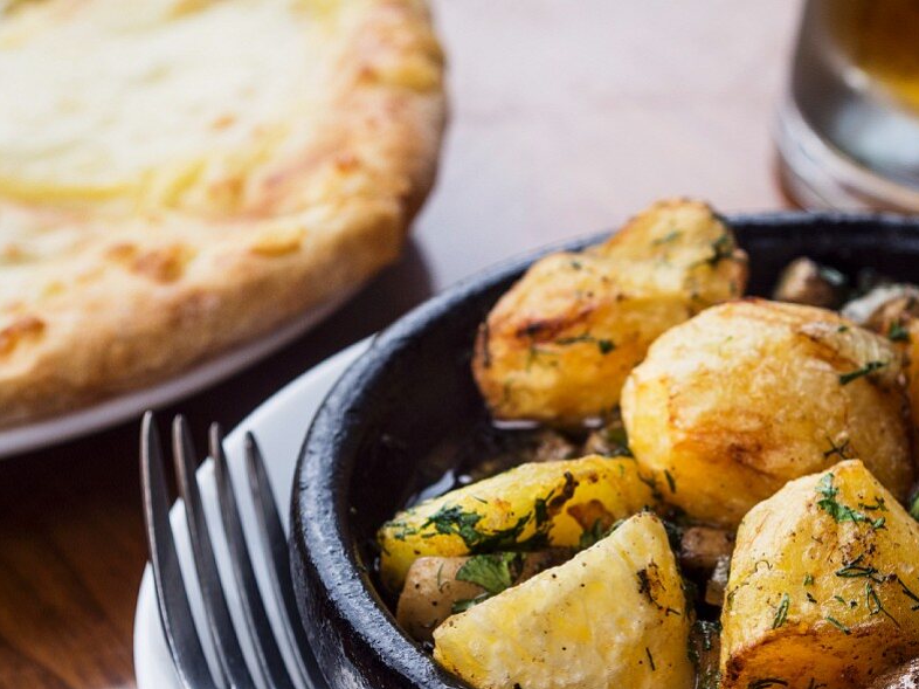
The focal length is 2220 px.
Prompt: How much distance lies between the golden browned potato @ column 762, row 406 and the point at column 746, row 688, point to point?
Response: around 5.1 centimeters

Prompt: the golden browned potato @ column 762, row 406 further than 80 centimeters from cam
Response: no

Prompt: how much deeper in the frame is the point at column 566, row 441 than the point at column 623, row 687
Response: around 6.2 centimeters

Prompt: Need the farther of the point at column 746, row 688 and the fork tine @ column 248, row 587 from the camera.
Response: the fork tine @ column 248, row 587

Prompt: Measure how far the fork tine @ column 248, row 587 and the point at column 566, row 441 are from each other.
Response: around 5.9 centimeters

